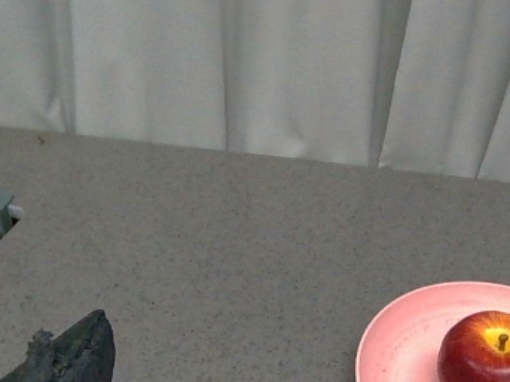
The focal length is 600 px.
What translation, sideways and vertical only, points the jaws at the apple?
[A] right by 12 cm, then down by 21 cm
[B] right by 12 cm, then up by 21 cm
[C] left by 12 cm, then up by 21 cm
[D] left by 12 cm, then down by 21 cm
A
Tool tip moves 10 cm along its heading. Still short of the apple afterwards?
[A] Yes
[B] No
A
